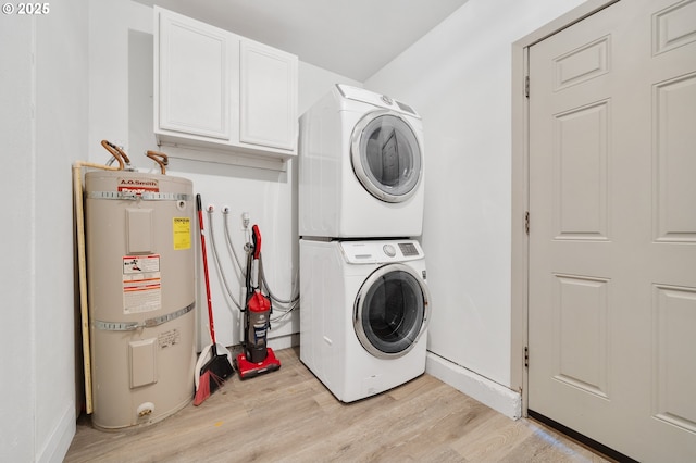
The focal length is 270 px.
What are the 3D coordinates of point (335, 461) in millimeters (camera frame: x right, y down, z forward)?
(-56, 1036, 1229)

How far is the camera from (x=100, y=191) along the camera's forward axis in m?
1.36

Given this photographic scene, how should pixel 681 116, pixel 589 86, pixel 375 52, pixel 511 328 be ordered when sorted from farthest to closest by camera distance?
pixel 375 52
pixel 511 328
pixel 589 86
pixel 681 116

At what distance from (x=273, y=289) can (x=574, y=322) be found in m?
2.04

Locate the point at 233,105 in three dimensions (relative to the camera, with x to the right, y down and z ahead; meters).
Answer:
(-0.78, -0.86, 1.86)

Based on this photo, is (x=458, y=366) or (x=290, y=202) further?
(x=290, y=202)

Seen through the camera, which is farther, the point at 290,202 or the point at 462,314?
the point at 290,202

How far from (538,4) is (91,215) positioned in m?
2.58

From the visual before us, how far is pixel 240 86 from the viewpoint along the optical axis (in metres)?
1.88

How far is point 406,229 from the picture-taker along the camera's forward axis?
6.15ft

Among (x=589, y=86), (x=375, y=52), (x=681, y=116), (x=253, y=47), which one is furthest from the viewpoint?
(x=375, y=52)

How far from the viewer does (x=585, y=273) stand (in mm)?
1329

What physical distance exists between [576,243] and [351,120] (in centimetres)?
137

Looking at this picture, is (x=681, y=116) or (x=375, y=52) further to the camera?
(x=375, y=52)

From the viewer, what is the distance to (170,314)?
150 cm

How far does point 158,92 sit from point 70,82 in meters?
0.38

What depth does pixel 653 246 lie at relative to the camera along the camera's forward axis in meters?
1.14

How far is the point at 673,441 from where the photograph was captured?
3.59 feet

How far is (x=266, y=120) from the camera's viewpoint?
1983 mm

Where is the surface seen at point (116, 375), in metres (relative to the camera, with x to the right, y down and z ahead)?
(-1.17, 0.73, 1.38)

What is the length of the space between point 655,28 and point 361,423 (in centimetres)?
225

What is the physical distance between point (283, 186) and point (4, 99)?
64.4 inches

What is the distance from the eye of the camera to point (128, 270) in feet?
4.55
